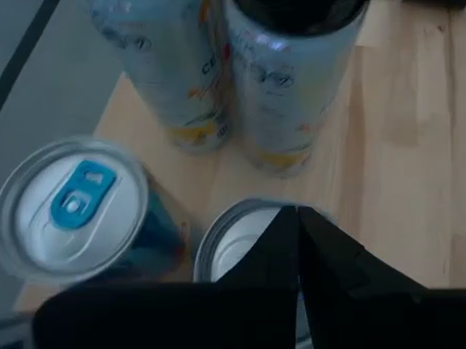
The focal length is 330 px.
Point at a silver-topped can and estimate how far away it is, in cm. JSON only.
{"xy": [84, 226], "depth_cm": 11.1}
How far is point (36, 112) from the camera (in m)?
1.353
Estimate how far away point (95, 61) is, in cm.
144.0
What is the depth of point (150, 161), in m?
0.259
